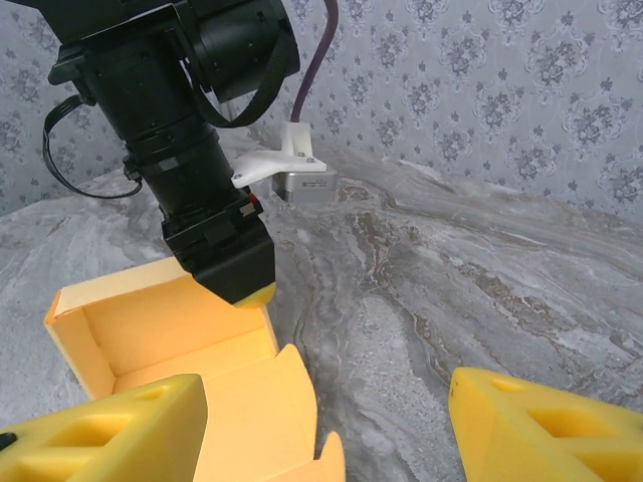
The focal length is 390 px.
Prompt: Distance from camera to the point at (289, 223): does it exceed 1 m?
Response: no

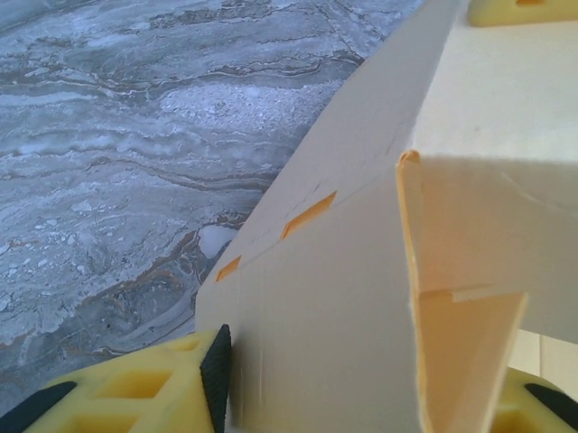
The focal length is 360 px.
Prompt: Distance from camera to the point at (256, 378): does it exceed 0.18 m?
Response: no

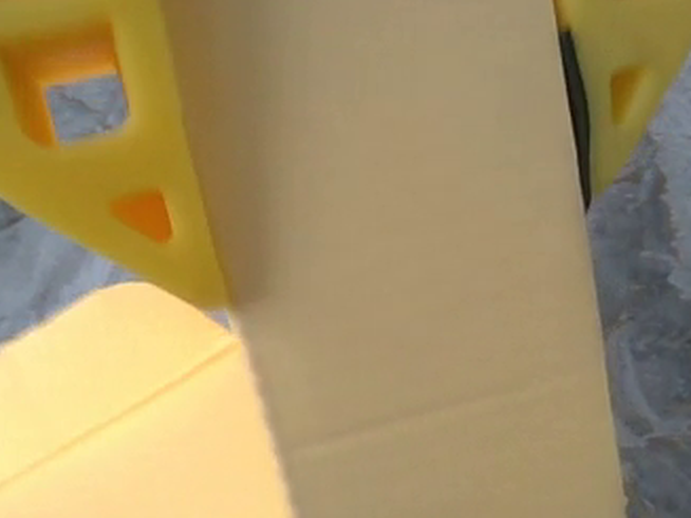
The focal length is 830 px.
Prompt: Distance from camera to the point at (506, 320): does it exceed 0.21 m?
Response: no

